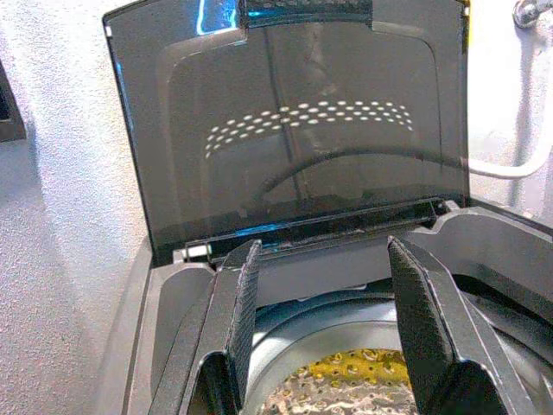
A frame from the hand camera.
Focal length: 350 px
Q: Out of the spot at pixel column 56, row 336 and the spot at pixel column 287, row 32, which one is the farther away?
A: The spot at pixel column 56, row 336.
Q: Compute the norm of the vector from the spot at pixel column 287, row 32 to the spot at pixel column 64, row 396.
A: 529 millimeters.
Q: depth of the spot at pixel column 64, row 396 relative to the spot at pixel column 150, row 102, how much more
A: 82 millimeters.
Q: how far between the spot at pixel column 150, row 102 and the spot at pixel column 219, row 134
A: 79 millimeters.
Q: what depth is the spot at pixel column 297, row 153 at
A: 431 millimeters.
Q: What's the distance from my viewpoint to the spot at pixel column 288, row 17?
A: 384 millimeters.
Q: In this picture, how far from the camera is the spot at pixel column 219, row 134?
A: 399 millimeters.
